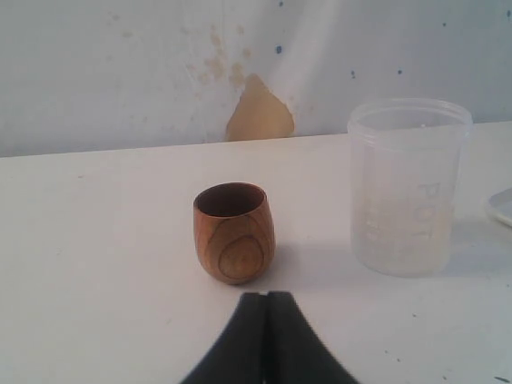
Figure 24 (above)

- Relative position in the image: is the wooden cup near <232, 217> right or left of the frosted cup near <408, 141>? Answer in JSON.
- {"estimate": "left"}
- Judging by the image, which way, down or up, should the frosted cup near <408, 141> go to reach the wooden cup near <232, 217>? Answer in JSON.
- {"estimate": "down"}
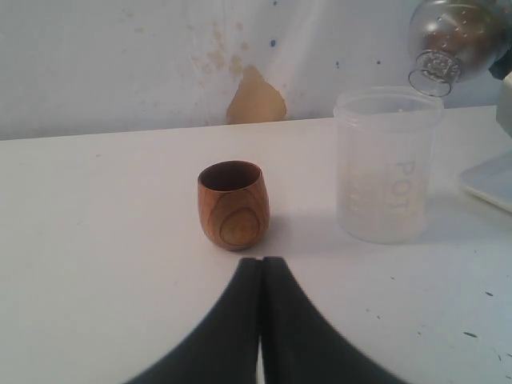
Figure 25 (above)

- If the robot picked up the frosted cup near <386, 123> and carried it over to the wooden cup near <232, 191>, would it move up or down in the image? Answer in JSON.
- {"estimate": "down"}
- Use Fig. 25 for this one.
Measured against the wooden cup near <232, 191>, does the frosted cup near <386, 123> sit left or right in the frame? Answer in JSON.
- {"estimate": "right"}
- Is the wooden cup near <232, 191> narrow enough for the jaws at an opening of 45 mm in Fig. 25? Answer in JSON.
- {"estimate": false}
